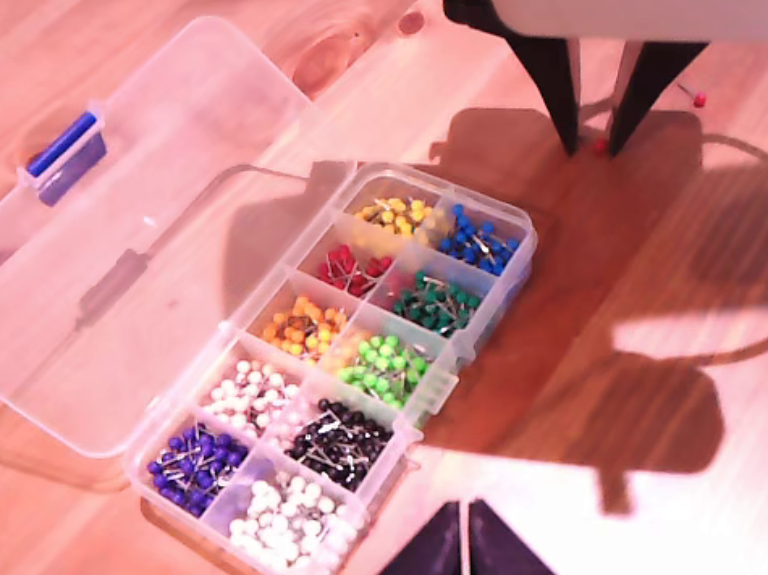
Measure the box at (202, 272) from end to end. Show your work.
True span ~ 12.7 cm
Edge pixels: (30, 163), (429, 417)
Apparent span = sqrt((429 - 30)**2 + (417 - 163)**2) = 473 px
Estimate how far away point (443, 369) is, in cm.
20.2
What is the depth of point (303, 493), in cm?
19.6
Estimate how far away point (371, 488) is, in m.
0.190
